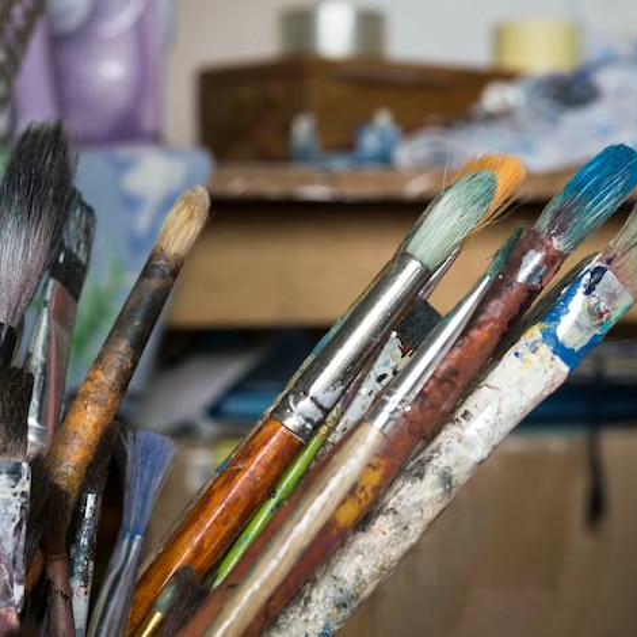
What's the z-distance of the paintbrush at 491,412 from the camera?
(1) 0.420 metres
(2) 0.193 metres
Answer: 1
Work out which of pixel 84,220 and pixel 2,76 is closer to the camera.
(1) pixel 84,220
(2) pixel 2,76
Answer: 1
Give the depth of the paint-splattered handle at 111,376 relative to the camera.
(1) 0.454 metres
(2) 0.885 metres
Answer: 1
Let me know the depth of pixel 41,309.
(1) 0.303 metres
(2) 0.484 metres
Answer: 2
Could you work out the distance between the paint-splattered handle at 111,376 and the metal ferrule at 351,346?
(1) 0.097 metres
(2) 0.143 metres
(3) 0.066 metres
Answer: 3
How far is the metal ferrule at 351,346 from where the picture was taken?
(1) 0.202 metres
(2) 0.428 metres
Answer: 2
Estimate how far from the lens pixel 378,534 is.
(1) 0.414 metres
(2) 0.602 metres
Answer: 1
